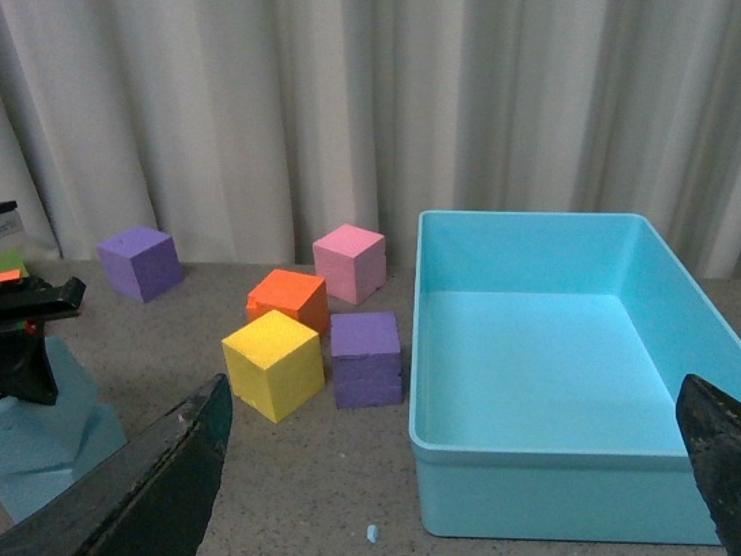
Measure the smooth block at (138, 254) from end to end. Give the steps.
Physical size: about 8.5 cm
Opposite edges: (128, 229), (155, 296)
Size in the image = sqrt((155 - 128)^2 + (296 - 229)^2) = 72 px
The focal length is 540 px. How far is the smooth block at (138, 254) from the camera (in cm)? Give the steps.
Depth = focal length * physical size / size in the image = 540 * 8.5 / 72 = 63.8 cm
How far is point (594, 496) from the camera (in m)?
0.328
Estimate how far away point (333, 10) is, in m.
0.543
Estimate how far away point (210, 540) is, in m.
0.368
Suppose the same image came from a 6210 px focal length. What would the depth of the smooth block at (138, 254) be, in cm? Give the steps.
Depth = focal length * physical size / size in the image = 6210 * 8.5 / 72 = 733.1 cm
